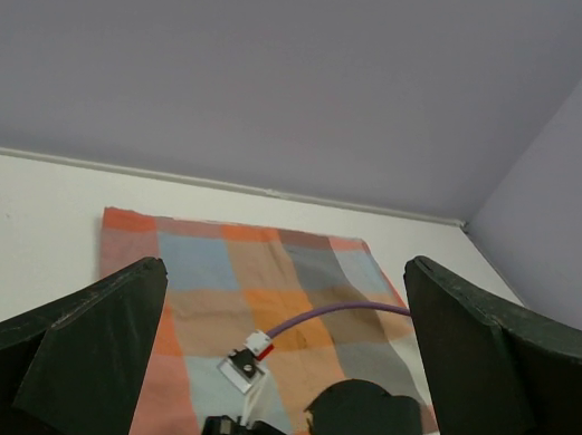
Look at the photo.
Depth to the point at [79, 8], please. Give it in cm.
around 58.6 cm
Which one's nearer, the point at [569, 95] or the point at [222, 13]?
the point at [222, 13]
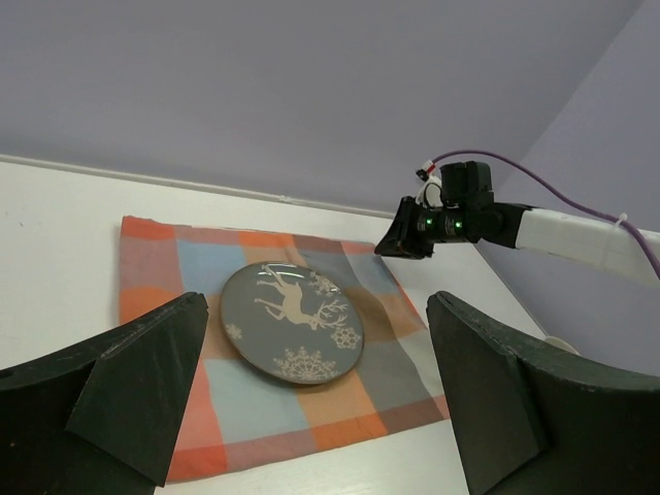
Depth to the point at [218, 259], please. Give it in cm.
around 61.1 cm
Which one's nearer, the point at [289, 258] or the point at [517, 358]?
the point at [517, 358]
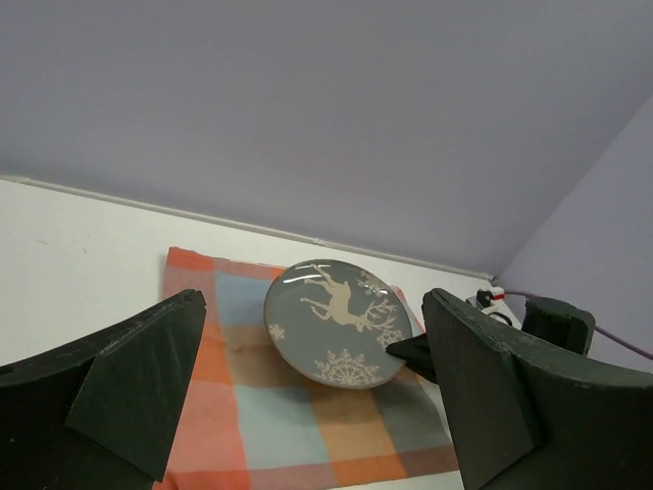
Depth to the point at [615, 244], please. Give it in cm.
around 84.6 cm
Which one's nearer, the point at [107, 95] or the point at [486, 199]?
the point at [107, 95]
